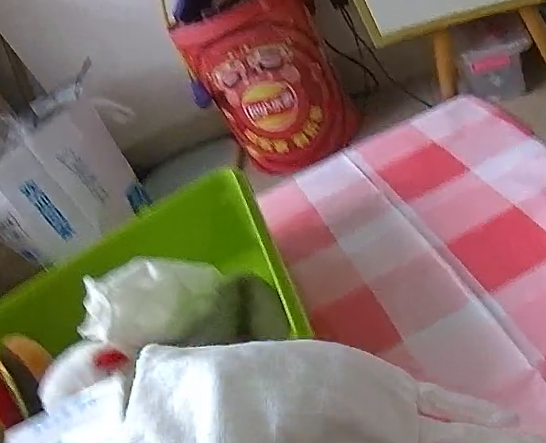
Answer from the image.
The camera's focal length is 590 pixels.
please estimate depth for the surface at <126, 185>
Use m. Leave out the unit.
1.214

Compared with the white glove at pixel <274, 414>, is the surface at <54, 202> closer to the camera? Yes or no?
no

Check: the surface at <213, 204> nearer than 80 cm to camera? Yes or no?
yes

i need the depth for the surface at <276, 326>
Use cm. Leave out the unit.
31.0

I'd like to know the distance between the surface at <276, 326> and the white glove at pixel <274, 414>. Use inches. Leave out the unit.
7.5

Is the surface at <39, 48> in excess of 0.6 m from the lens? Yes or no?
yes

